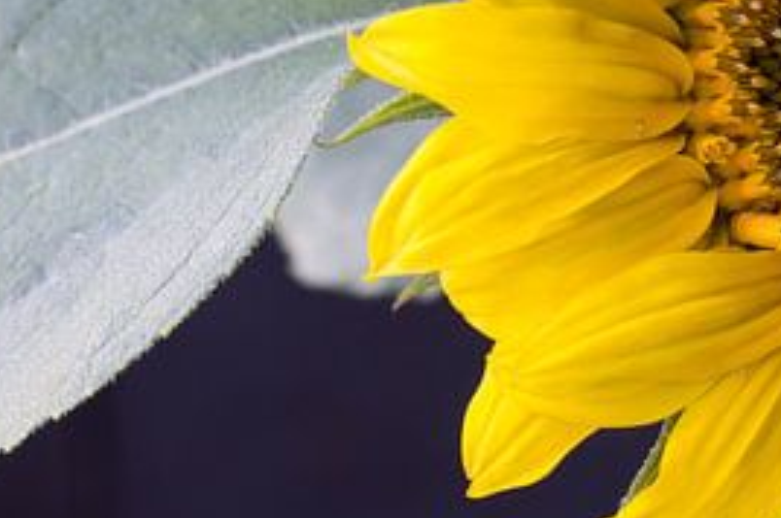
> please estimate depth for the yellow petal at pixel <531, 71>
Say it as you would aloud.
Thirty-eight centimetres
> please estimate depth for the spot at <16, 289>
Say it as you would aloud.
Forty-one centimetres
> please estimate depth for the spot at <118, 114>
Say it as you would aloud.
Forty-three centimetres
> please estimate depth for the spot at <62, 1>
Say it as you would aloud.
Forty-five centimetres
